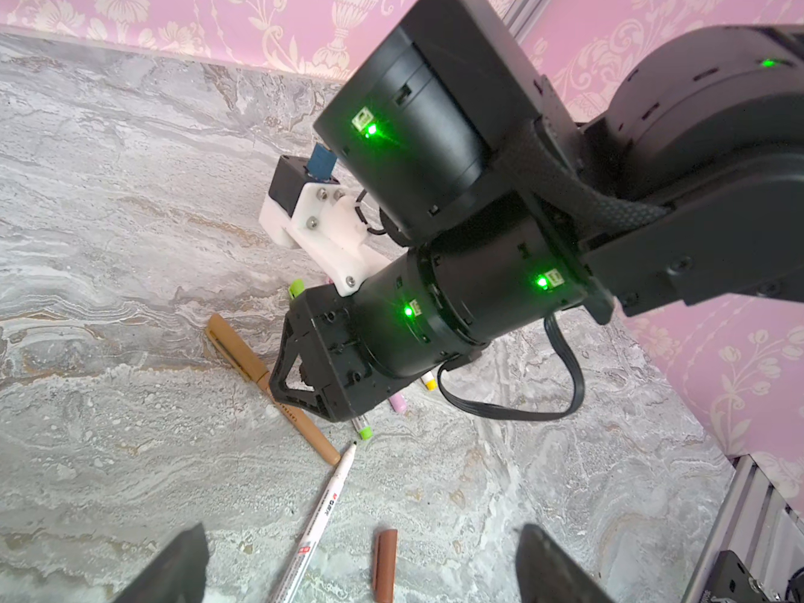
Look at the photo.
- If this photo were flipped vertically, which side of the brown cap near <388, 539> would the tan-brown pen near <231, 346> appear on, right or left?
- left
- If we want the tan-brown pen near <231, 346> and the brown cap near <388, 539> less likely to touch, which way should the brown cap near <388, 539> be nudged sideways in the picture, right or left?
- right
